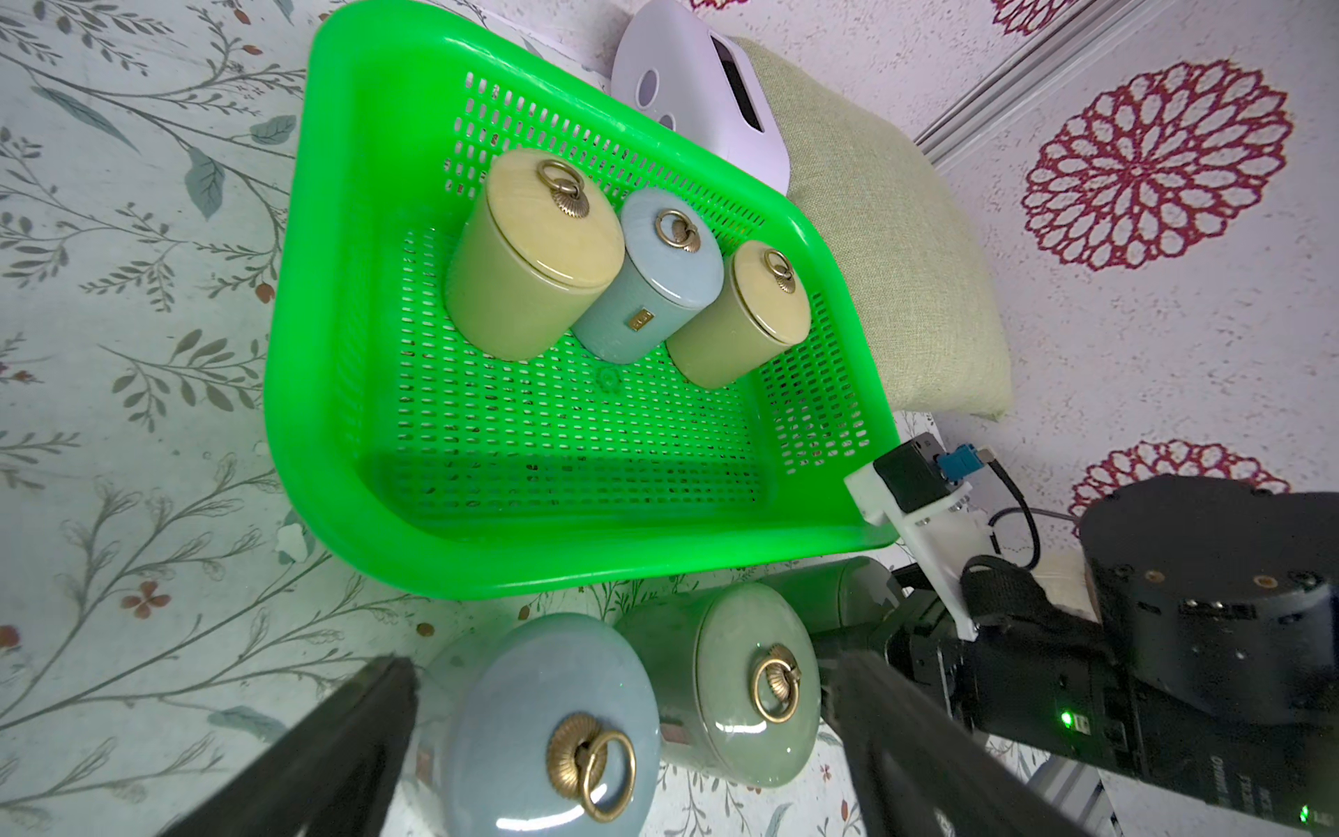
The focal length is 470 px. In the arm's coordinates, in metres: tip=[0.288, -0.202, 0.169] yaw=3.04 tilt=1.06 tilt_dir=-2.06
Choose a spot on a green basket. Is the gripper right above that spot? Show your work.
Green basket: at (485, 478)
Spot straight below the gripper: (503, 676)
Offset right in the picture ≈ 0.008 m (measured in the arm's xy plane; from this camera angle, the point appears left of the landing spot)
Offset up in the picture ≈ 0.090 m
Picture right, in the arm's axes = (cos(yaw), sin(yaw)) = (cos(3.04), sin(3.04)) = (-0.995, 0.101)
Picture up, in the arm's axes = (-sin(yaw), cos(yaw)) = (-0.101, -0.995)
Move = offset right * picture right + offset up * picture up = 0.008 * (-0.995, 0.101) + 0.090 * (-0.101, -0.995) = (-0.017, -0.089) m
Goal = tip + move = (0.288, -0.202) + (-0.017, -0.089) = (0.271, -0.291) m
Length of the move = sqrt((-0.017)^2 + (-0.089)^2) = 0.091 m
Lined up (within 0.02 m)? 0.091 >= 0.02, so no
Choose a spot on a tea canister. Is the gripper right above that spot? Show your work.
Tea canister: at (537, 259)
Spot straight below the gripper: (503, 676)
Offset right in the picture ≈ -0.006 m (measured in the arm's xy plane; from this camera angle, the point appears right of the landing spot)
Offset up in the picture ≈ 0.163 m
Picture right, in the arm's axes = (cos(yaw), sin(yaw)) = (cos(3.04), sin(3.04)) = (-0.995, 0.101)
Picture up, in the arm's axes = (-sin(yaw), cos(yaw)) = (-0.101, -0.995)
Move = offset right * picture right + offset up * picture up = -0.006 * (-0.995, 0.101) + 0.163 * (-0.101, -0.995) = (-0.010, -0.163) m
Goal = tip + move = (0.288, -0.202) + (-0.010, -0.163) = (0.278, -0.365) m
Length of the move = sqrt((-0.010)^2 + (-0.163)^2) = 0.163 m
Lined up (within 0.02 m)? 0.163 >= 0.02, so no
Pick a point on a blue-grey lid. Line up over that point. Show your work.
Blue-grey lid: at (685, 277)
Spot straight below the gripper: (503, 676)
Offset right in the picture ≈ 0.083 m
Offset up in the picture ≈ 0.195 m
Picture right, in the arm's axes = (cos(yaw), sin(yaw)) = (cos(3.04), sin(3.04)) = (-0.995, 0.101)
Picture up, in the arm's axes = (-sin(yaw), cos(yaw)) = (-0.101, -0.995)
Move = offset right * picture right + offset up * picture up = 0.083 * (-0.995, 0.101) + 0.195 * (-0.101, -0.995) = (-0.102, -0.186) m
Goal = tip + move = (0.288, -0.202) + (-0.102, -0.186) = (0.186, -0.388) m
Length of the move = sqrt((-0.102)^2 + (-0.186)^2) = 0.212 m
Lined up before moving (within 0.02 m)? 0.212 >= 0.02, so no
